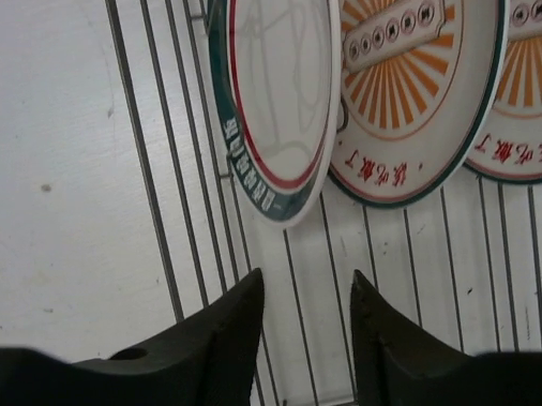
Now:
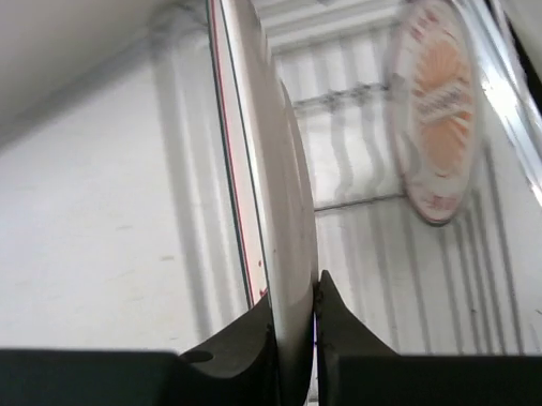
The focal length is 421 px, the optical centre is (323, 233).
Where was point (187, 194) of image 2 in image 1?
[77, 95]
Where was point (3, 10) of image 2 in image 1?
out of view
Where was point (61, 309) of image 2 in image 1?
out of view
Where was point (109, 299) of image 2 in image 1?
out of view
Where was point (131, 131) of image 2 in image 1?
out of view
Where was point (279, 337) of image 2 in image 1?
on the gripper
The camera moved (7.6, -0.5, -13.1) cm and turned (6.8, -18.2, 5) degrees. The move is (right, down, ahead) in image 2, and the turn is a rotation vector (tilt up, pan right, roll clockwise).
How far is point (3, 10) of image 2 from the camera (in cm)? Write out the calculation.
Same point in image 1: out of view, so can't triangulate
Depth ≈ 38.3 cm
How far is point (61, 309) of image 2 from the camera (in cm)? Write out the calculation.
Same point in image 1: out of view, so can't triangulate
Depth ≈ 52.5 cm
